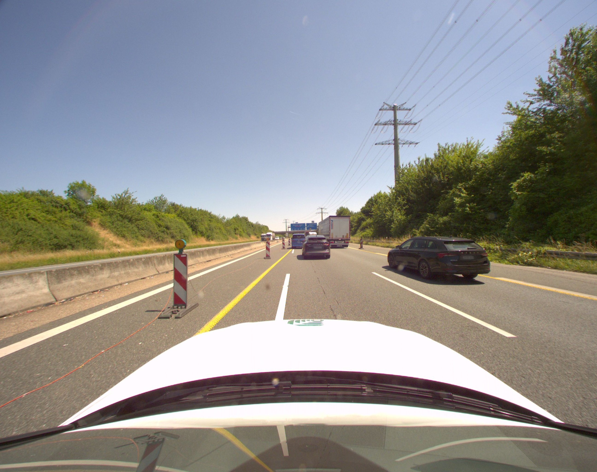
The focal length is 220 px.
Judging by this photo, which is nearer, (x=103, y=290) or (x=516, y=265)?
(x=103, y=290)

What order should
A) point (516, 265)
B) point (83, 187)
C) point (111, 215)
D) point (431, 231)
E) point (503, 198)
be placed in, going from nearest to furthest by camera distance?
point (516, 265)
point (503, 198)
point (431, 231)
point (83, 187)
point (111, 215)

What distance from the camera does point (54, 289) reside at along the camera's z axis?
5.55 meters

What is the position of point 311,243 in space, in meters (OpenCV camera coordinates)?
(0.56, 0.57, 14.36)

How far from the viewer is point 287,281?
7.49 metres

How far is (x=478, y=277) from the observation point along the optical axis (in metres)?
7.38

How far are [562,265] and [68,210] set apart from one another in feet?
154

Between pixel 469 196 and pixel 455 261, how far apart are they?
17197 mm

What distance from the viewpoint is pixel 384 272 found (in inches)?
366

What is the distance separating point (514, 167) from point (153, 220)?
5803 centimetres

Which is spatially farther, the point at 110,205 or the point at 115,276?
the point at 110,205

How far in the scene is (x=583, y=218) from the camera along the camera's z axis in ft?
36.7

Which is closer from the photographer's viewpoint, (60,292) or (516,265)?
(60,292)

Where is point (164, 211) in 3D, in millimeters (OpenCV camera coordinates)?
(-38913, -6496, 63012)

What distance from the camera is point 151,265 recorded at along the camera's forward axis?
9.32 meters

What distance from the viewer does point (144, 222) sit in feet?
145

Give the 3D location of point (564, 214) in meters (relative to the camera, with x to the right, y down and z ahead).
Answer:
(14.09, -1.05, 12.01)

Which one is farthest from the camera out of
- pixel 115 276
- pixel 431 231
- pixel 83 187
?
pixel 83 187

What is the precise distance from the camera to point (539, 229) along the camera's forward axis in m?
12.9

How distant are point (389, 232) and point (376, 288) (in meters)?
33.4

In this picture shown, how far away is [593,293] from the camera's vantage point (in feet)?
18.2

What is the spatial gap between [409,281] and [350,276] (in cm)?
196

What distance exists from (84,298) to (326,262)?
33.1ft
